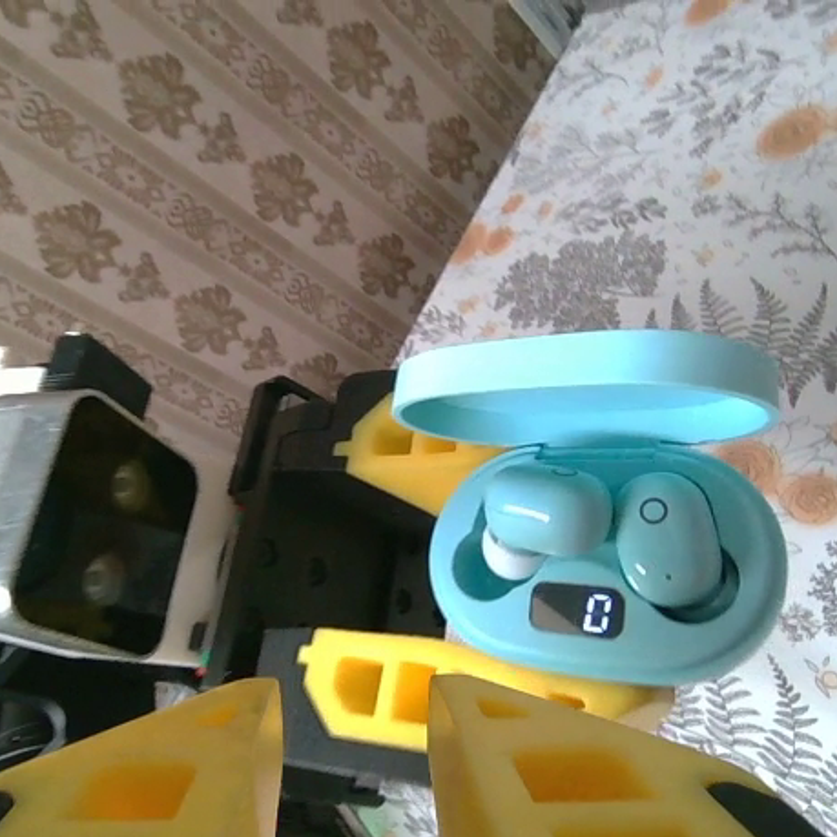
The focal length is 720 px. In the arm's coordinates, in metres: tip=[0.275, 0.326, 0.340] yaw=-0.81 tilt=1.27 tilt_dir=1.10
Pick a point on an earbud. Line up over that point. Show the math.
Earbud: at (542, 509)
Spot straight below the gripper: right of the image
Error right in the image ≈ 0.019 m (as if seen from straight overhead; perspective puts the point's pixel left of the landing spot)
Error up in the image ≈ 0.032 m
Image right, in the arm's axes = (cos(yaw), sin(yaw)) = (cos(-0.81), sin(-0.81)) = (0.689, -0.724)
Image up, in the arm's axes = (-sin(yaw), cos(yaw)) = (0.724, 0.689)
Move = error right × image right + error up × image up = 0.019 × (0.689, -0.724) + 0.032 × (0.724, 0.689) = (0.036, 0.008) m
New position = tip + move = (0.275, 0.326) + (0.036, 0.008) = (0.311, 0.334) m
Length of the move = √(0.036² + 0.008²) = 0.037 m
Lined up to begin with (within 0.02 m)? 0.037 ≥ 0.02, so no
